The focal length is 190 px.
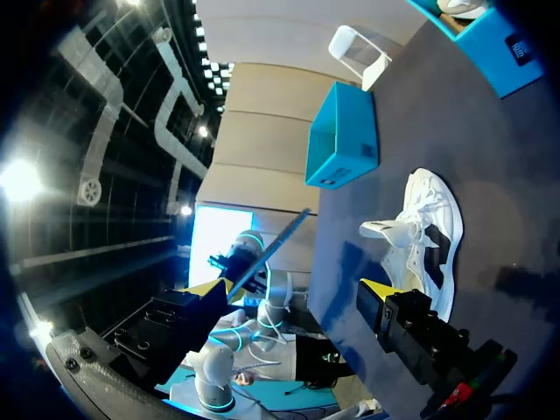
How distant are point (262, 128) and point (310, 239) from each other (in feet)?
5.35

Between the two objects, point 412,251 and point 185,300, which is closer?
point 185,300

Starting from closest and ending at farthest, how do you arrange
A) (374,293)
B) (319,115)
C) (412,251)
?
(374,293)
(412,251)
(319,115)

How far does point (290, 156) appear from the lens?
2.42 metres

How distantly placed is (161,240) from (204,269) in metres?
3.99

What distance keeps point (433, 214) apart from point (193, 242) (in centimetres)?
204.9

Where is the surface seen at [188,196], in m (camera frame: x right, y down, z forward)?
(-3.472, -0.624, 5.441)

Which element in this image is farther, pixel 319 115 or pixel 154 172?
pixel 154 172

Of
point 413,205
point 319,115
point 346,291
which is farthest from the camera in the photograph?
point 319,115

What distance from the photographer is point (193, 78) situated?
3.77m

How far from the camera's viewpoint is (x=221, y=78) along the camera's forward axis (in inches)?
151.82

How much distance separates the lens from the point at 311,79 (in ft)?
6.98

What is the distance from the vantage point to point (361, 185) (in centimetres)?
58.2

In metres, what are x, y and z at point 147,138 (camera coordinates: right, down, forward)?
(-3.518, -1.852, 3.147)

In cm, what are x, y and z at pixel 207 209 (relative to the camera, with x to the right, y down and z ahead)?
(-92.9, -6.1, 187.1)

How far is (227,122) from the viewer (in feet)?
7.44

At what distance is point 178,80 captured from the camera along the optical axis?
324.0cm

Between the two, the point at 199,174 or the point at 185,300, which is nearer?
the point at 185,300

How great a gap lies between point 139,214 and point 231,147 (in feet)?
11.00

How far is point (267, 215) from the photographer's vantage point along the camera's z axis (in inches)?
81.22

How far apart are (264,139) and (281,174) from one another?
0.55 meters

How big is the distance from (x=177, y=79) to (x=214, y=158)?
3621mm

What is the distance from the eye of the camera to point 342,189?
74.1 centimetres
